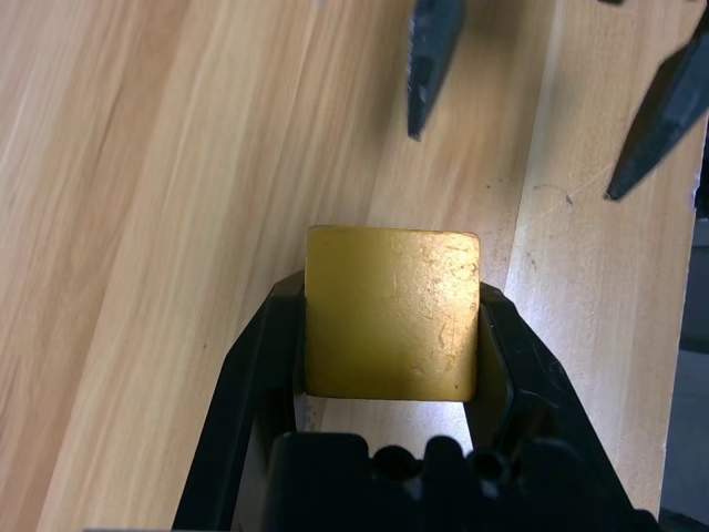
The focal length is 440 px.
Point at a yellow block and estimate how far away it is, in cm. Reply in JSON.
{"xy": [390, 314], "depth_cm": 9.9}
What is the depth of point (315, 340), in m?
0.10
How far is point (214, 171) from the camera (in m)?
0.25
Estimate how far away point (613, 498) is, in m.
0.06
